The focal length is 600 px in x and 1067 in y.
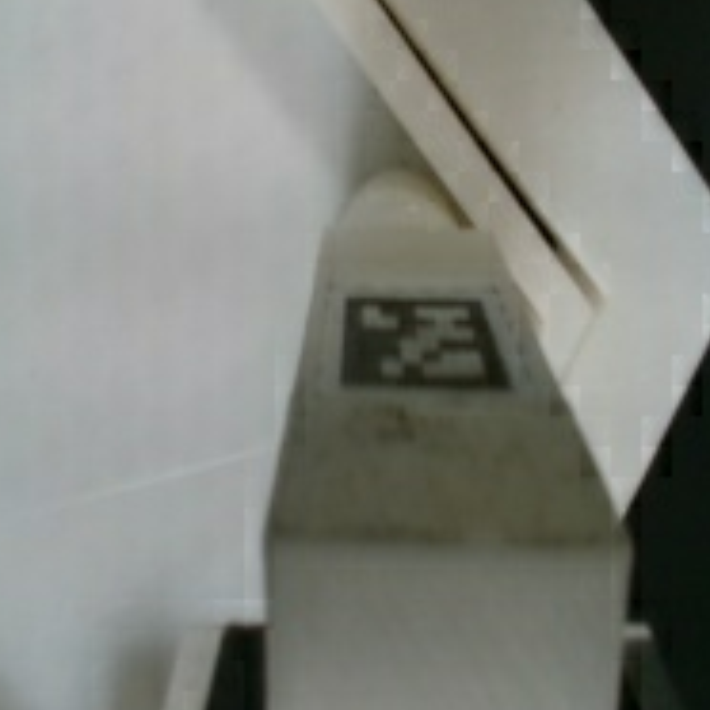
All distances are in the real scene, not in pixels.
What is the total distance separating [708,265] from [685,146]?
0.03 m

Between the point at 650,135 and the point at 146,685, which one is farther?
the point at 146,685

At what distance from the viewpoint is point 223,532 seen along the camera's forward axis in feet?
0.48

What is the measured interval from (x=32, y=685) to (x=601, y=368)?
14.0cm

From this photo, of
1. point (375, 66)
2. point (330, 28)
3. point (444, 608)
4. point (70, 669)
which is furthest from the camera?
point (70, 669)

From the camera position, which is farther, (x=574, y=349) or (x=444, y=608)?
(x=574, y=349)

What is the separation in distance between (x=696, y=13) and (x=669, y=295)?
42 mm

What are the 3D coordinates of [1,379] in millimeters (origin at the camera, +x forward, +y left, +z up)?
(140, 80, -3)

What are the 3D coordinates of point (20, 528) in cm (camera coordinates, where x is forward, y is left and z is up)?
(14.6, 7.9, -2.3)

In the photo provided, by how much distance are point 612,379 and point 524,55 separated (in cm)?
3.9

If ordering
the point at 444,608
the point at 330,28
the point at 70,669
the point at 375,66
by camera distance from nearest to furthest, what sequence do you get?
the point at 444,608 → the point at 375,66 → the point at 330,28 → the point at 70,669

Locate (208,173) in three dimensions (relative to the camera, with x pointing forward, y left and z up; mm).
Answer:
(133, 32, 22)

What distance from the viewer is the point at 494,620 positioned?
0.06m

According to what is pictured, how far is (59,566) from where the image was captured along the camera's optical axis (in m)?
0.15

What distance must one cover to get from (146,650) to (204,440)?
0.04 meters

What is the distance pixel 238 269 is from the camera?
13.6 centimetres

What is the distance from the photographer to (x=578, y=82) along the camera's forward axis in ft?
0.35

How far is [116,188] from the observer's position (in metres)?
0.13

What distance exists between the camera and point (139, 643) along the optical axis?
0.15 meters

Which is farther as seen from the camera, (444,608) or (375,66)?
(375,66)

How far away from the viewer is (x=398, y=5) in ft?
0.34

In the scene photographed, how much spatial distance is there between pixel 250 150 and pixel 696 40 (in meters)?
0.10

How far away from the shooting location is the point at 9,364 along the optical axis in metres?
0.14
